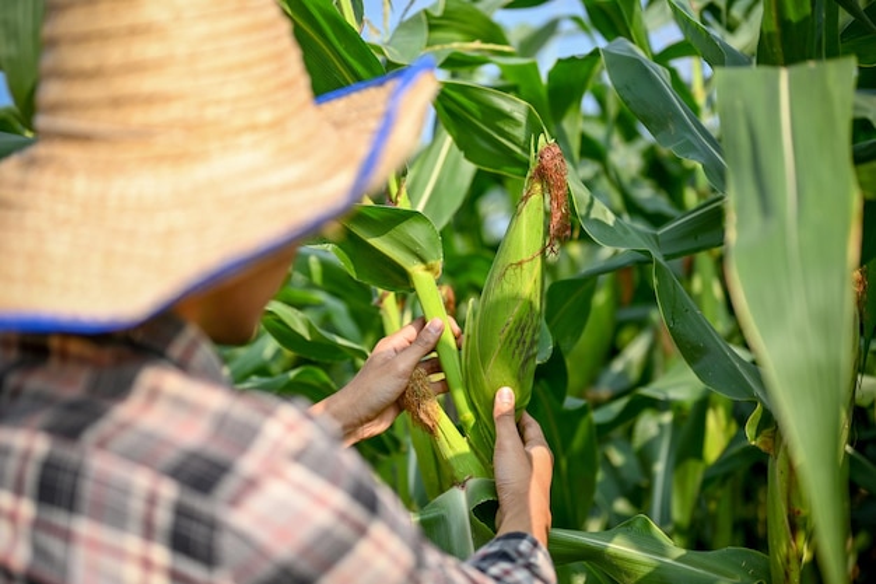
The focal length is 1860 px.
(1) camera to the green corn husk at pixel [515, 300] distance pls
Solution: 158.0 cm
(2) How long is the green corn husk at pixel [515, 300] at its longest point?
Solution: 27.0 cm
